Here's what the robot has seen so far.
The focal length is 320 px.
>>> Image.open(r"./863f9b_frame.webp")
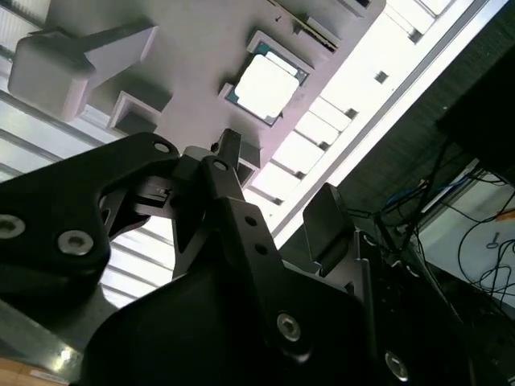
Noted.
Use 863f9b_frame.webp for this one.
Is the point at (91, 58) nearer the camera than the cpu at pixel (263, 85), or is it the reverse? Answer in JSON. {"value": "point at (91, 58)"}
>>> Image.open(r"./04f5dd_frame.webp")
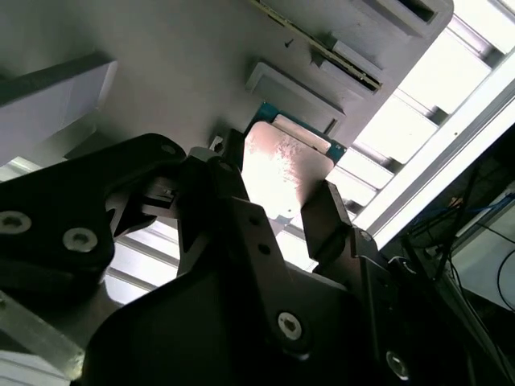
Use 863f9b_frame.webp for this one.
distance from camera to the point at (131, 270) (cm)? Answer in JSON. {"value_cm": 40.9}
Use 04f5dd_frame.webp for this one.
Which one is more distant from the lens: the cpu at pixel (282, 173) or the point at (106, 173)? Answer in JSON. {"value": "cpu at pixel (282, 173)"}
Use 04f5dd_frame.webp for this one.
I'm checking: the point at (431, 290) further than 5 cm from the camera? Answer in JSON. {"value": true}
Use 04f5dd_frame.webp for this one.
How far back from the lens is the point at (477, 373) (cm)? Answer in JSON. {"value_cm": 7.7}
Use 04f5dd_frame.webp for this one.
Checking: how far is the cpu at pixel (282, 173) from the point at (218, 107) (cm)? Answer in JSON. {"value_cm": 6.6}
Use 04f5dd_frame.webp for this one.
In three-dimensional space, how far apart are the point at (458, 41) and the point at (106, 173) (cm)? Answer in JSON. {"value_cm": 19.0}
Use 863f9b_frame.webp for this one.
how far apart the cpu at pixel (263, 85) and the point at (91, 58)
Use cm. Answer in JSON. {"value_cm": 13.5}
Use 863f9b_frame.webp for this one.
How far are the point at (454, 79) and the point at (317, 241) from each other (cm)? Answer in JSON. {"value_cm": 121.8}
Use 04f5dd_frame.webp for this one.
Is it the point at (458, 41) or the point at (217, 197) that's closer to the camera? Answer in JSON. {"value": "point at (217, 197)"}
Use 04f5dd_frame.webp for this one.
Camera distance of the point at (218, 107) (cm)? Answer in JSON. {"value_cm": 18.8}
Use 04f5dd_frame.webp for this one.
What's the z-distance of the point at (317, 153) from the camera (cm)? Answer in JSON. {"value_cm": 14.6}
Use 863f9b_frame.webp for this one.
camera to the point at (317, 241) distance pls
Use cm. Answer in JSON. {"value_cm": 14.0}
